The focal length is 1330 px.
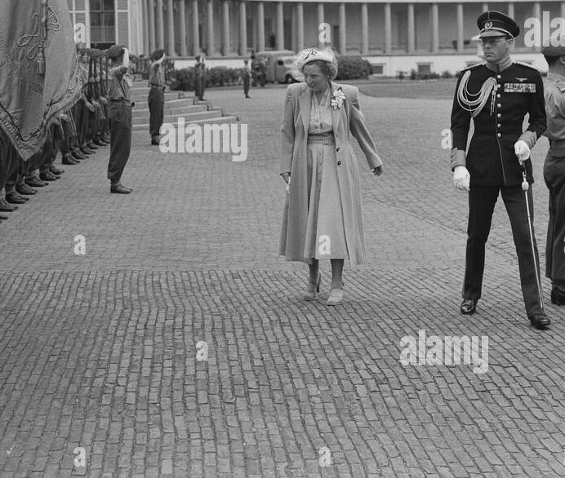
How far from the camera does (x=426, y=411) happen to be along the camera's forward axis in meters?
6.77

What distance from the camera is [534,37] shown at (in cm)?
7812

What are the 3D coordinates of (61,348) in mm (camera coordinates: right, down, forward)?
(-1362, 679, 8176)

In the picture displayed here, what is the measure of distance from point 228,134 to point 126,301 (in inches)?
779

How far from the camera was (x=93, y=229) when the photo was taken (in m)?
14.3

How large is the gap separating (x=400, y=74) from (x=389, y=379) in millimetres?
67402

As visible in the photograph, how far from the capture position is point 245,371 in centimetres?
758

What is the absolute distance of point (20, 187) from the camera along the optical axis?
17.4 m

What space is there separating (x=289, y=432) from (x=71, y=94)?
3.42 metres

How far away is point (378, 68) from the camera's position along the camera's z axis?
75.5 metres

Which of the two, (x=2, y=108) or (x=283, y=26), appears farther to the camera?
(x=283, y=26)

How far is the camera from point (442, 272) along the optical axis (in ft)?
37.5

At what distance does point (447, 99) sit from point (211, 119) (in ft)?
41.0

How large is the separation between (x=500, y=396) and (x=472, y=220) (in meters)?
2.54

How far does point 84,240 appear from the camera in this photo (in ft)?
43.4

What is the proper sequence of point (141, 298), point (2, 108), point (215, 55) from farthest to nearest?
point (215, 55), point (141, 298), point (2, 108)

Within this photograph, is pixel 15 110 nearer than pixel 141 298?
Yes

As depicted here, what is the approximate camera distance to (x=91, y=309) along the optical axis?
9539 mm

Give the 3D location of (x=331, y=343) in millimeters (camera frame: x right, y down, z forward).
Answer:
(306, 647, 8353)

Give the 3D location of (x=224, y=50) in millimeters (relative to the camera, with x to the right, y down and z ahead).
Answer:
(-3075, -9946, 69870)

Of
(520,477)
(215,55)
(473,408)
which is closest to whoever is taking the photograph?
(520,477)

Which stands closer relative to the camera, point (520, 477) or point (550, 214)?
point (520, 477)

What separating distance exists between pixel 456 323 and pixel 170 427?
314cm
